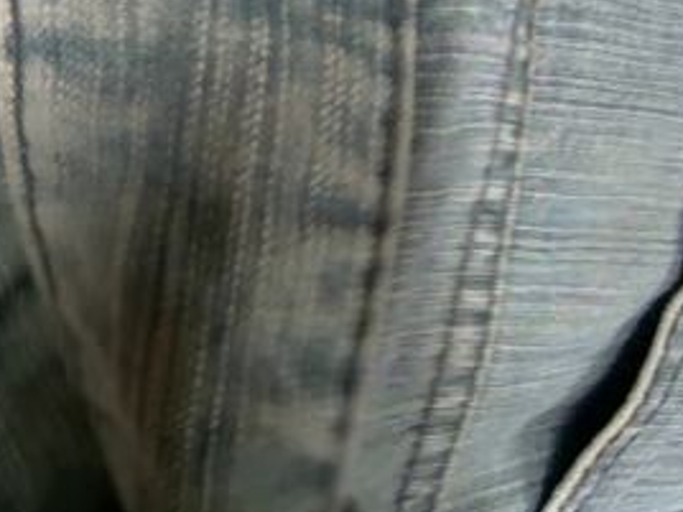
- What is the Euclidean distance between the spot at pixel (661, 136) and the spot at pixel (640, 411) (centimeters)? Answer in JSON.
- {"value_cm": 5.7}
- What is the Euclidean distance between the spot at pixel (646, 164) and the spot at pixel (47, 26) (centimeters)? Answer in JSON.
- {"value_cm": 11.5}
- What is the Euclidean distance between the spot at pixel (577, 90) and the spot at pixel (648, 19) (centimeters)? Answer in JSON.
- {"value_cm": 2.1}
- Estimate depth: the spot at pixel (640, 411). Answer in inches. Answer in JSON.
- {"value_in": 7.1}
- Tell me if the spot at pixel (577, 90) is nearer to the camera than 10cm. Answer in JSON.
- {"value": false}
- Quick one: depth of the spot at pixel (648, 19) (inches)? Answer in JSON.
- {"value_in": 5.9}
